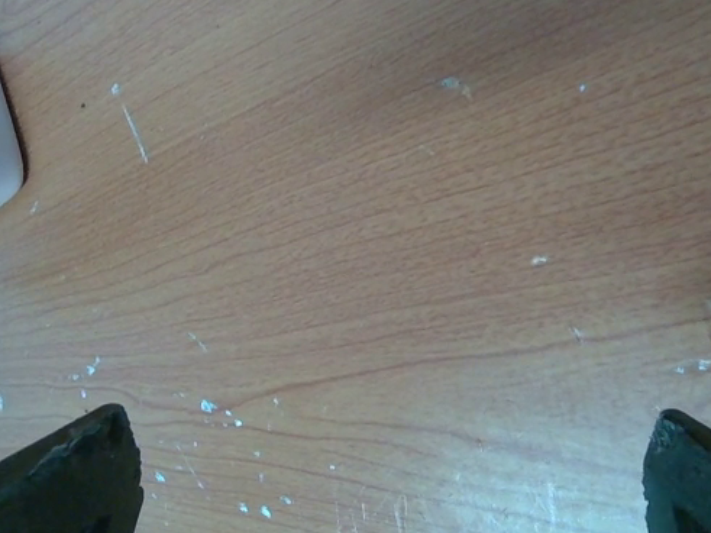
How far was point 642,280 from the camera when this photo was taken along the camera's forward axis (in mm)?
118

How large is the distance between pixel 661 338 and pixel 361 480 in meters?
0.102

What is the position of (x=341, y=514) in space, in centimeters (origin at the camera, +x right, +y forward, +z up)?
(-0.5, 18.9, -8.1)

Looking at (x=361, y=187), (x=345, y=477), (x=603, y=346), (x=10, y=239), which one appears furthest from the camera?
(x=10, y=239)

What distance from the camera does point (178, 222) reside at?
0.207 meters

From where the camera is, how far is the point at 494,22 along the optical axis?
0.408 ft

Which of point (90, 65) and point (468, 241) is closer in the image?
point (468, 241)

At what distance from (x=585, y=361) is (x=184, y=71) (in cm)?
15.3

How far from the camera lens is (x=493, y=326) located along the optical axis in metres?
0.141

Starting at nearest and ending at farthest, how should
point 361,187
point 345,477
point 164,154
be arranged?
1. point 361,187
2. point 345,477
3. point 164,154

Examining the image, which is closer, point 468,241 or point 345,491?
point 468,241

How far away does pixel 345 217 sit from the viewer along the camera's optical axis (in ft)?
0.530

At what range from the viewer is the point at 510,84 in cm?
12.6

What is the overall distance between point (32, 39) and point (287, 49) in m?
0.147

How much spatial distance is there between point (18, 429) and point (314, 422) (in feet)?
0.763

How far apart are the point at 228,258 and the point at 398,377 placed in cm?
7.3

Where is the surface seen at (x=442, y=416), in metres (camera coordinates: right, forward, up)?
(0.024, 0.156, -0.041)

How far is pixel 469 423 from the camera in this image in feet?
0.497

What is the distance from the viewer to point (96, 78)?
21.9cm

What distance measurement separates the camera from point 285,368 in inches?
7.46

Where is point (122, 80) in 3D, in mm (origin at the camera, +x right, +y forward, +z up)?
(-87, 210, 69)

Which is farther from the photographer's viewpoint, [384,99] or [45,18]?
[45,18]

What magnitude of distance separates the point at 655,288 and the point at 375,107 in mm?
81
